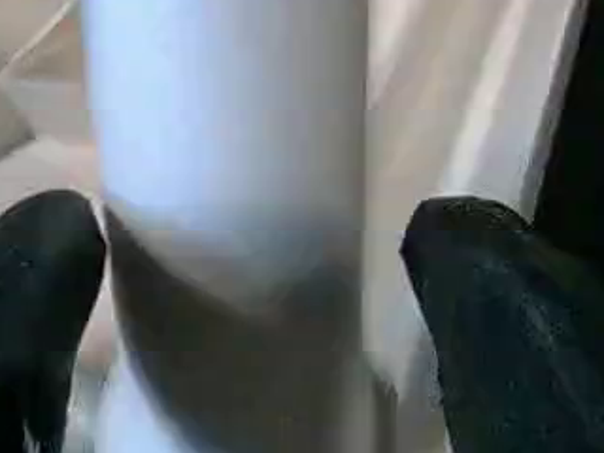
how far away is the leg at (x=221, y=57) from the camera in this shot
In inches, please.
The leg at (x=221, y=57) has a depth from the camera of 3.5 in.
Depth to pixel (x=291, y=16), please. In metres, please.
Along the camera's viewing axis, pixel (x=291, y=16) is 0.092 m out.
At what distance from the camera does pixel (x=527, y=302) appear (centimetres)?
Measured from the camera, pixel (x=527, y=302) is 8.1 cm away.
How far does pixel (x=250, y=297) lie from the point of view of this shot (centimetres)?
The camera sees pixel (x=250, y=297) at a depth of 10.0 cm.
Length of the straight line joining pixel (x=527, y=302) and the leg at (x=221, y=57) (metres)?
In the real scene, pixel (x=527, y=302) and the leg at (x=221, y=57) are separated by 0.044 m, point to point.
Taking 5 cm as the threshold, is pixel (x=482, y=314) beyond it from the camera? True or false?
true
